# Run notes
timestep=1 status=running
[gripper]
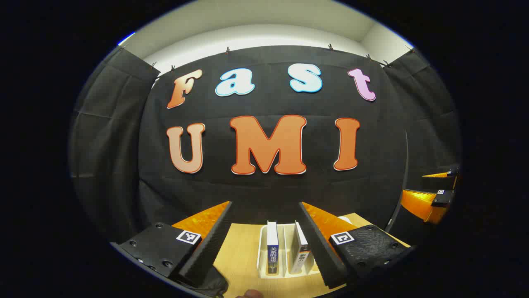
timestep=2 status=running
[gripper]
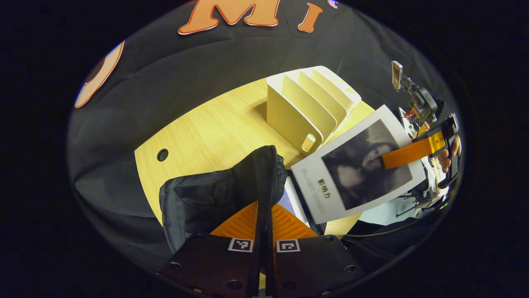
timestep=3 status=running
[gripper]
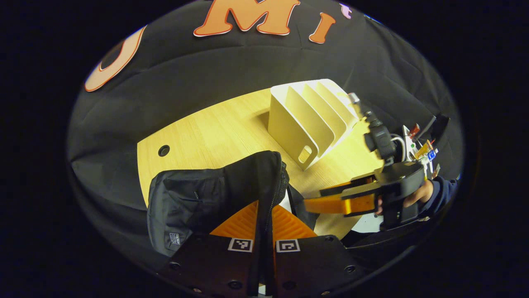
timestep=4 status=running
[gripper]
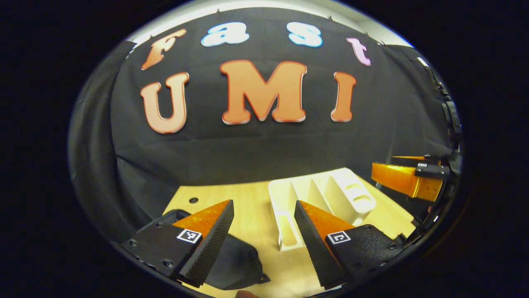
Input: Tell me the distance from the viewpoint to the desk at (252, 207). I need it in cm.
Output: 57.4 cm
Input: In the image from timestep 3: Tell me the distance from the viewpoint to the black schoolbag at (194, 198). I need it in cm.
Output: 27.6 cm
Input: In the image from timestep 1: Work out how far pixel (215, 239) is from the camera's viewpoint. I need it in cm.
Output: 7.7 cm
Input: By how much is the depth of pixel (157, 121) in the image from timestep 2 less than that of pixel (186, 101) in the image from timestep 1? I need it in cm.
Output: 29.3 cm
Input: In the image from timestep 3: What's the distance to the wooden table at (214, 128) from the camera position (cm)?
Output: 50.6 cm
